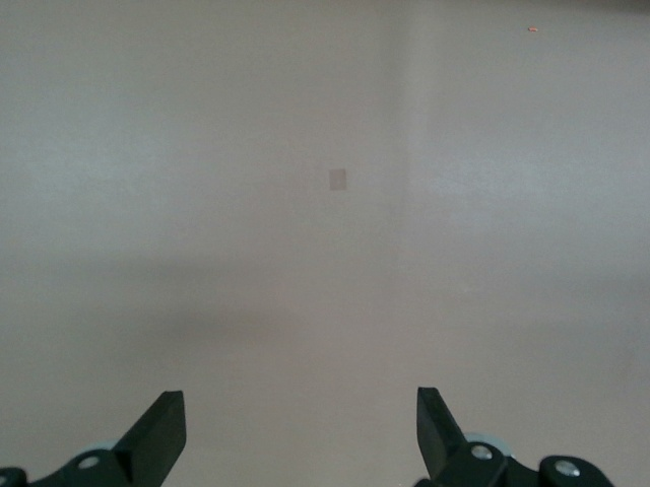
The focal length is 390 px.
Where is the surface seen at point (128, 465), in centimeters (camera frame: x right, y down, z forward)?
(-5.8, 6.3, 11.3)

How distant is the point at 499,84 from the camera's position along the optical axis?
55.2 cm

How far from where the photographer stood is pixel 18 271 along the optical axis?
57.1cm

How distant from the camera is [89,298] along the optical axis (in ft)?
1.889

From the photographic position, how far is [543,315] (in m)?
0.583

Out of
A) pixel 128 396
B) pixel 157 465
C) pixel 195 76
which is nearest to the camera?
pixel 157 465

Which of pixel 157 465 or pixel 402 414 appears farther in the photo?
pixel 402 414

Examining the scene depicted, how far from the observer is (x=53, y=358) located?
583 mm

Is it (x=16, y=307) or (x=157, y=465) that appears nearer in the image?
(x=157, y=465)

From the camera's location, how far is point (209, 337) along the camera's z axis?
582 mm

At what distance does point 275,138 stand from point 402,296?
293 mm

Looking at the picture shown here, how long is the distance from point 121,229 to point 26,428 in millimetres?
340

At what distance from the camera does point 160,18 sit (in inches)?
21.26

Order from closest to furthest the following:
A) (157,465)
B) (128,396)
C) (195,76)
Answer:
(157,465) → (195,76) → (128,396)

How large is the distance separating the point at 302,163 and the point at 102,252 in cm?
31.8

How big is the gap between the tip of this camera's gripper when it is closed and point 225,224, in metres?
0.436

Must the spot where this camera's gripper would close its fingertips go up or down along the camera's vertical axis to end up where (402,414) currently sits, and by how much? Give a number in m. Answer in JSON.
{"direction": "down", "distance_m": 0.191}

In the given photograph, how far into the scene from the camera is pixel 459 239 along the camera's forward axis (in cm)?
57.2

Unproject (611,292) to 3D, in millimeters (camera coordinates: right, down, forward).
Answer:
(422, 67, 580)

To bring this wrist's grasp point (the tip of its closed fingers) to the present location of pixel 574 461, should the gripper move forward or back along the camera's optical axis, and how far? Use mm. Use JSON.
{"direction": "back", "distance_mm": 69}

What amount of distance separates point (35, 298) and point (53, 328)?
51 mm

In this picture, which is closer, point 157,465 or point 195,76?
point 157,465

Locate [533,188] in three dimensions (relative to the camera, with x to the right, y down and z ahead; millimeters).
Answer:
(297, -86, 565)

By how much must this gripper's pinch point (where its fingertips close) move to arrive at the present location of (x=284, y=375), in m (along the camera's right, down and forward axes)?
(-0.054, 0.130, 0.424)

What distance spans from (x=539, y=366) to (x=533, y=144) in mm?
330

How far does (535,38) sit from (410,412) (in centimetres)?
57.1

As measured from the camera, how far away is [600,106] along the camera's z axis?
55.5 cm
